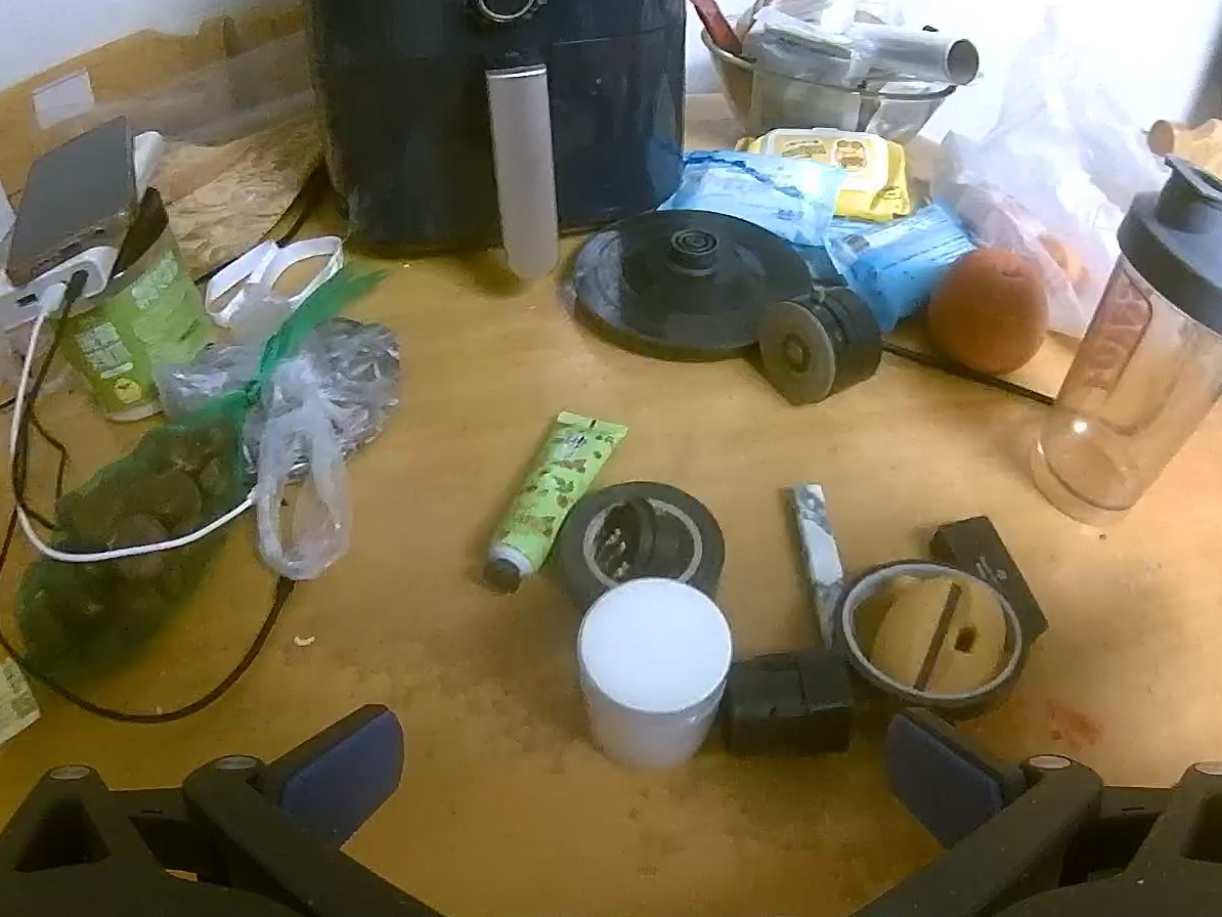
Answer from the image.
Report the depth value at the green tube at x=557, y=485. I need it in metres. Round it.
0.33 metres

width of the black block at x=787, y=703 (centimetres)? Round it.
5 centimetres

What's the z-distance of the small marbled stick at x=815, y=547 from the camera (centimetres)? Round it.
33 centimetres

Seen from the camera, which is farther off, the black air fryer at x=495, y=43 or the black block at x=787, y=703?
the black air fryer

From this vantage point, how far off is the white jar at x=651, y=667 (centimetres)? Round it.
25 centimetres

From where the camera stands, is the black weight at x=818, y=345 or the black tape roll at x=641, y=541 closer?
the black tape roll

